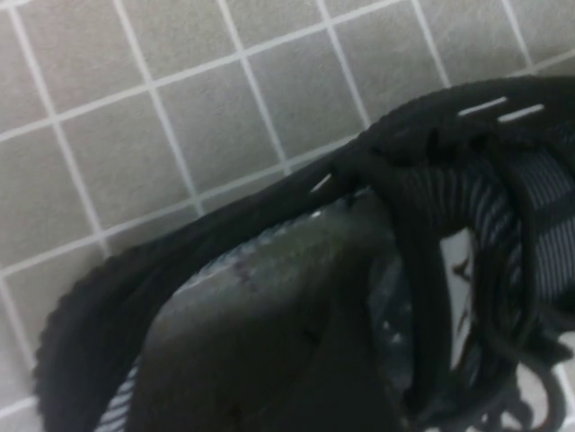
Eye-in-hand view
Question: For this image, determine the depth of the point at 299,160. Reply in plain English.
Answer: Measured from the camera, the point at 299,160 is 21.6 centimetres away.

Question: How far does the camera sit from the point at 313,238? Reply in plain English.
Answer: The z-distance from the camera to the point at 313,238 is 20.3 centimetres.

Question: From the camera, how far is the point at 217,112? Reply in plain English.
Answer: The distance from the camera to the point at 217,112 comes out to 21.2 centimetres.

